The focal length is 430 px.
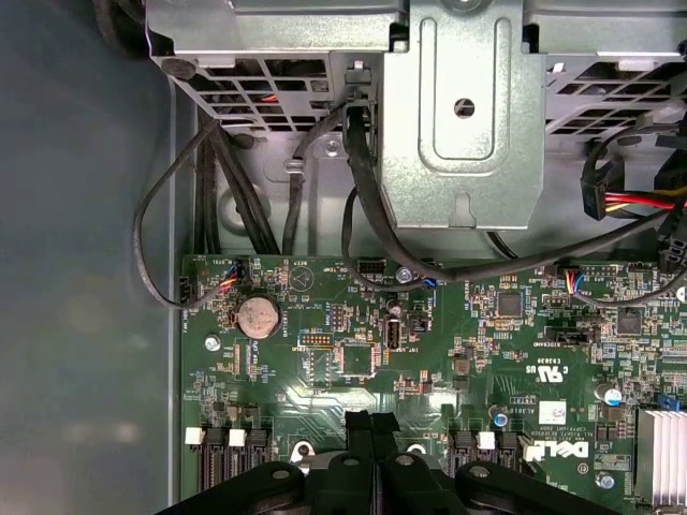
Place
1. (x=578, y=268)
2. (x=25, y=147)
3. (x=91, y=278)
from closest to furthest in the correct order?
(x=25, y=147) → (x=91, y=278) → (x=578, y=268)

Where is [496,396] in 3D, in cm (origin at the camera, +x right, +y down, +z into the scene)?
(7.5, 6.6, 20.8)

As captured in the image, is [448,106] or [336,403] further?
[336,403]

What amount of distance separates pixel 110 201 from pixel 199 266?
0.063 metres

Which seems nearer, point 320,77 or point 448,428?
point 320,77

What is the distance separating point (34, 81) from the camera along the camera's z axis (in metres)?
0.116

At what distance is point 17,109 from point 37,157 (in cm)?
1.3

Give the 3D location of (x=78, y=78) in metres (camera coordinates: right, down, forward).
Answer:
(-0.085, -0.059, 0.135)

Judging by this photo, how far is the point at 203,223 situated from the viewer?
22.3 cm

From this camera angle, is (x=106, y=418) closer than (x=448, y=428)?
Yes

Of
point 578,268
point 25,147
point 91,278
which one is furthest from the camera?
point 578,268

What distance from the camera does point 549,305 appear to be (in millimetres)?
206

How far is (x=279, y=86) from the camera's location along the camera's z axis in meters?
0.157

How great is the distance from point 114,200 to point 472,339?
16.8 centimetres

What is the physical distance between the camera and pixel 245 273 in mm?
198

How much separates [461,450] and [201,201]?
0.178 meters

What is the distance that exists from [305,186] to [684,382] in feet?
0.693

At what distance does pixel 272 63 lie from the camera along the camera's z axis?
13.8 centimetres

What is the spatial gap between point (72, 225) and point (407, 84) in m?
0.113

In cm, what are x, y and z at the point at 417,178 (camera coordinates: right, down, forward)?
(2.2, -2.5, 12.6)

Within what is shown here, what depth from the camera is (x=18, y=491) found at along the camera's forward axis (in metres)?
0.114

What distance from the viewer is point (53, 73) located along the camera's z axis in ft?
0.404

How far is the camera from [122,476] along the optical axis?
0.166 meters
